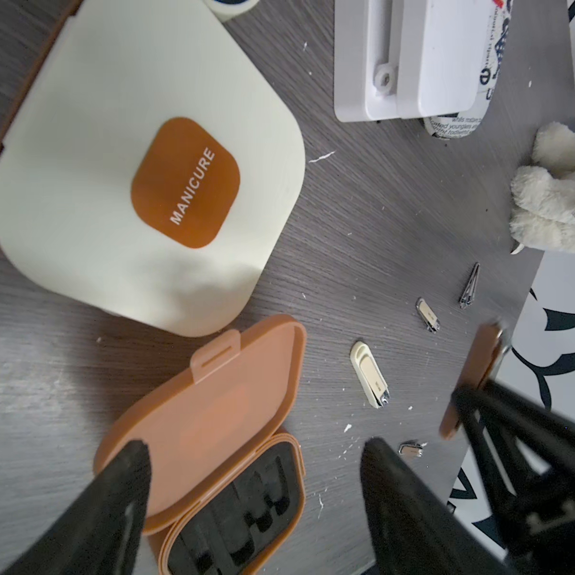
fingers to the closed case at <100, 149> forward along the approach axis: 5 cm
Up or down in image to aim the jaws at the closed case: Up
the closed case horizontal side vs hand: Left
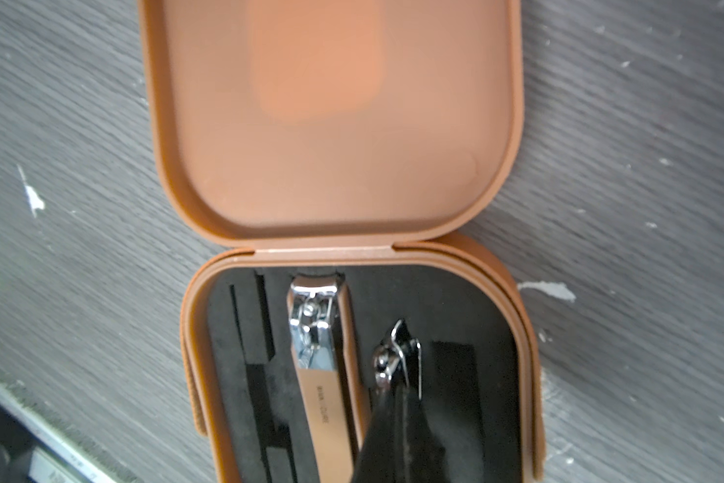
fingers to the open tan case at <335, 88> forward along the approach axis: 3 cm
Up or down in image to aim the jaws at the open tan case: Up
the larger clipper at <320, 368> horizontal side vs hand: Left
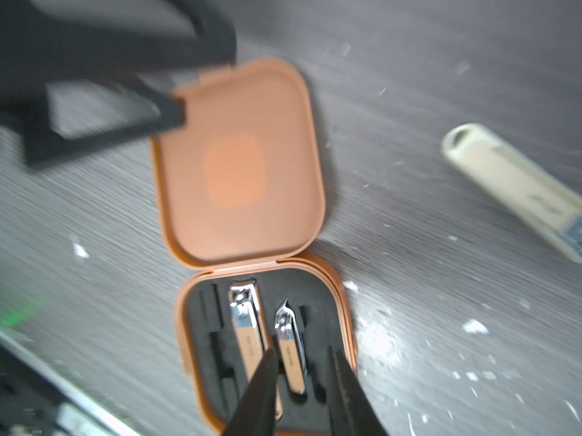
fingers to the cream-handled loose clipper at <529, 196> forward along the approach axis: 5 cm
Up or down in image to aim the jaws at the cream-handled loose clipper at <529, 196>: Up
the smaller clipper at <291, 346> horizontal side vs hand: Left
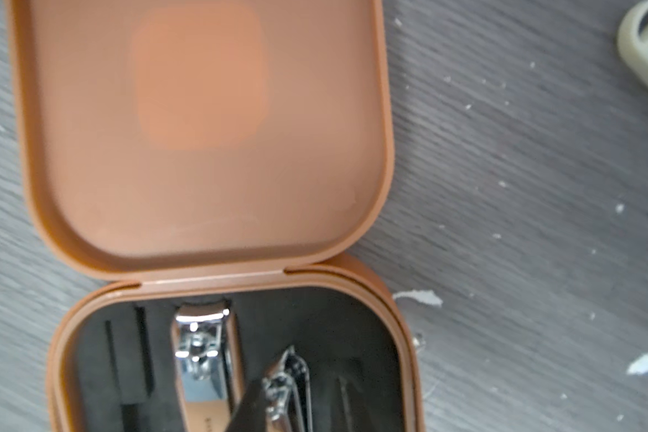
fingers to the tan case at <198, 193> forward along the approach axis: 4 cm
Up or down in image to aim the jaws at the tan case at <198, 193>: Up
the tan case at <198, 193> horizontal side vs hand: Left
